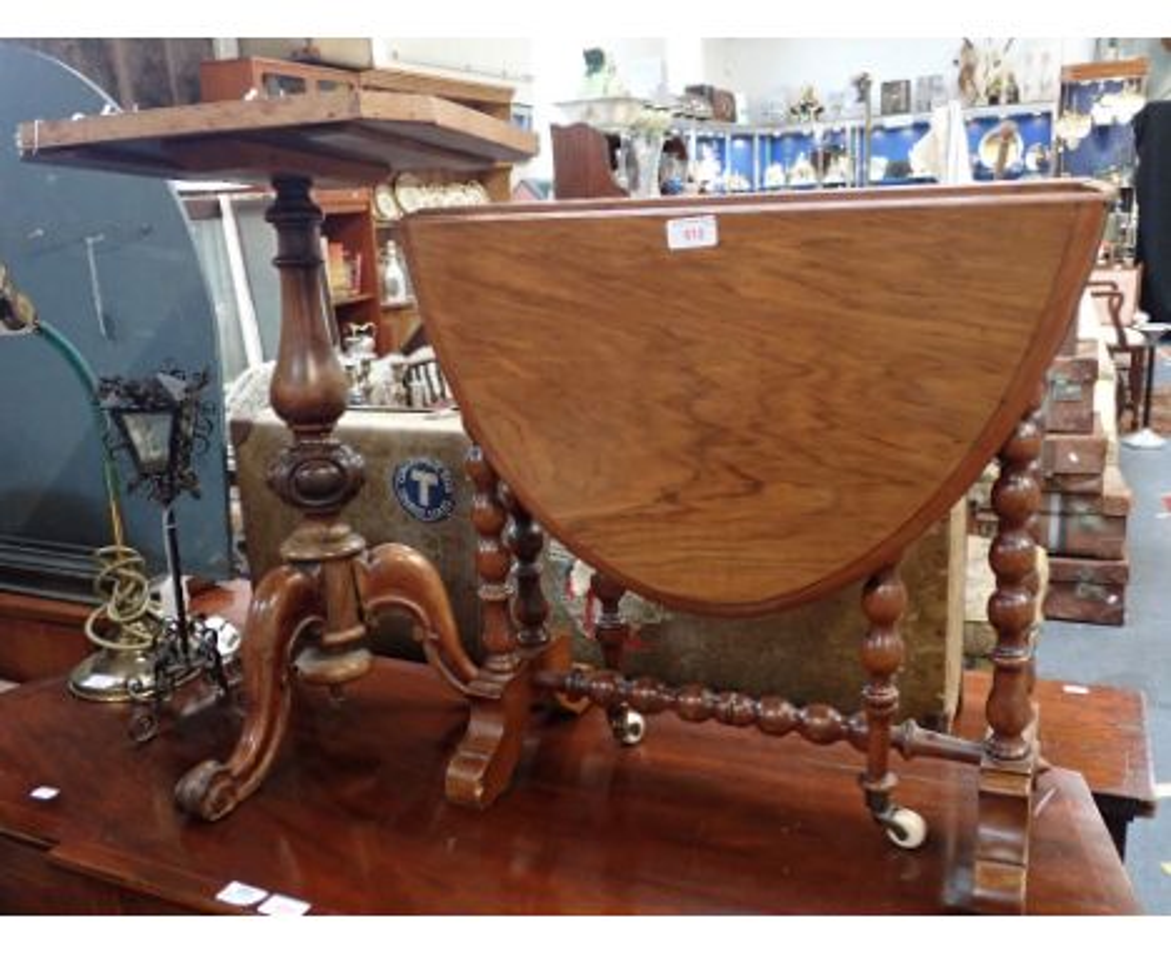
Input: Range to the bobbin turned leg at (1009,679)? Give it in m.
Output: 1.570 meters
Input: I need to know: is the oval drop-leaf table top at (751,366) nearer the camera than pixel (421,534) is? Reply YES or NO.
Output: YES
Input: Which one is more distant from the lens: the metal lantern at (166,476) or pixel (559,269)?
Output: The metal lantern at (166,476)
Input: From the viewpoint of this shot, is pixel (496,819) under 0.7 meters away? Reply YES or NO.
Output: NO
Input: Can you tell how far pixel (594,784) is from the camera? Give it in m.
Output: 1.794 meters
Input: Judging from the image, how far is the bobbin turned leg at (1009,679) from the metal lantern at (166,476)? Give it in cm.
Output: 100.8 centimeters
